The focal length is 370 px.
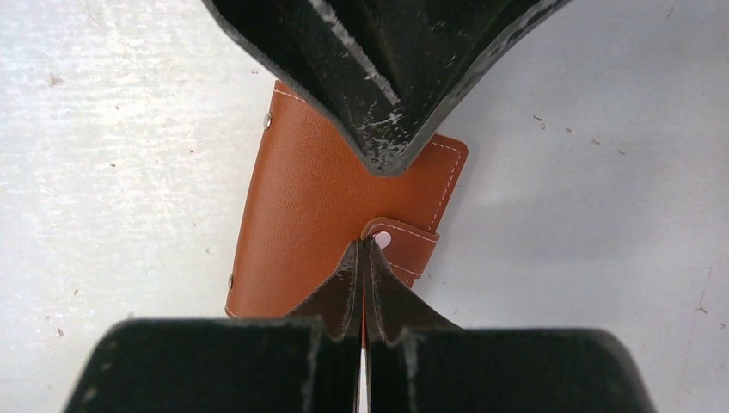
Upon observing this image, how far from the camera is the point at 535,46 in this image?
0.498 ft

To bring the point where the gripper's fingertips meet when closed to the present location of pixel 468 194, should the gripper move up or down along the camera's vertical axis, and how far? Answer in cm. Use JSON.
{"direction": "up", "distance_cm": 2.2}

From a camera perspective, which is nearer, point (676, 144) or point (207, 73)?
point (207, 73)

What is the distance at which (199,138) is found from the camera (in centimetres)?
15.3

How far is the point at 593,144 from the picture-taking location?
0.168 meters

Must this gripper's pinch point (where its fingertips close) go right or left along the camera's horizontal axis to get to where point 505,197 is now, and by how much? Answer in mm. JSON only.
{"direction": "right", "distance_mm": 66}

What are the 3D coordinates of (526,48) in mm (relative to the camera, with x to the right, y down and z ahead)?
(65, -65, 152)

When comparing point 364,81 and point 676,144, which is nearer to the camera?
point 364,81

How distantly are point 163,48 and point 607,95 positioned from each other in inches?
7.28

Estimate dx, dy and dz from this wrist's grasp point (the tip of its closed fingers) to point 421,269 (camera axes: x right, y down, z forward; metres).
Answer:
(0.025, 0.010, 0.011)

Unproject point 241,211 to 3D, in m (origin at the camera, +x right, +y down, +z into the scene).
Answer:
(-0.056, 0.002, 0.165)

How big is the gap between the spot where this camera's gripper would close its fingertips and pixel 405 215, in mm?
22

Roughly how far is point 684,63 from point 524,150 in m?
0.077

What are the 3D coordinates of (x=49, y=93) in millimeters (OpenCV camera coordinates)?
(-124, -44, 142)

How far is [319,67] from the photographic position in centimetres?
9.7

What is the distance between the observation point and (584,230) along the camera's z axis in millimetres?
183

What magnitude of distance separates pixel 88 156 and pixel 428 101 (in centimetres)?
14.3

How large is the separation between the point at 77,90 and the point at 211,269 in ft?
0.295

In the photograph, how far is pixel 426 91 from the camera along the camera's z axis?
0.091 metres

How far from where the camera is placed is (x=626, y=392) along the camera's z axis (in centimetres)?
3.0

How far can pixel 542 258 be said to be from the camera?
186 mm

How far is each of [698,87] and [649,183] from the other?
0.150 feet

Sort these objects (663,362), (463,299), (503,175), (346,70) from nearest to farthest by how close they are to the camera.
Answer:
(346,70) < (503,175) < (463,299) < (663,362)

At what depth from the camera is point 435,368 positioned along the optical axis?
1.21 inches

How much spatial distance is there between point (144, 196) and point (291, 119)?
0.247 feet

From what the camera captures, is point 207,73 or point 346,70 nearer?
point 346,70

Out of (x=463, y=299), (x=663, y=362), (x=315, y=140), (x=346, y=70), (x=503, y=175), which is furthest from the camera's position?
(x=663, y=362)
